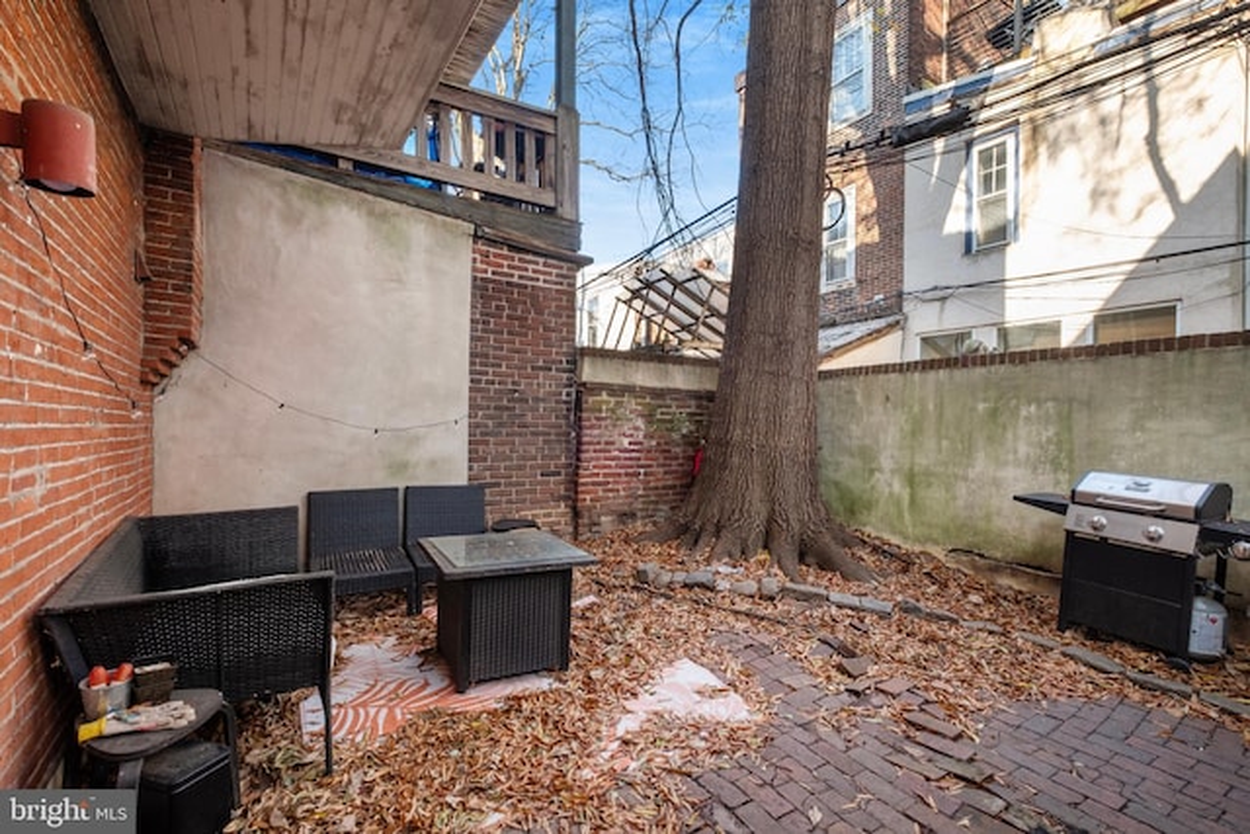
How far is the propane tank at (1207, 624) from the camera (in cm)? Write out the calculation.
Edges: (1208, 595), (1206, 660)
Physical span ≈ 36.0 cm
Span in the image = √((1208 − 1206)² + (660 − 595)²) = 65 px
Focal length ≈ 570 px
Depth = focal length × physical span ÷ span in the image = 570 × 36.0 ÷ 65 = 315.7 cm
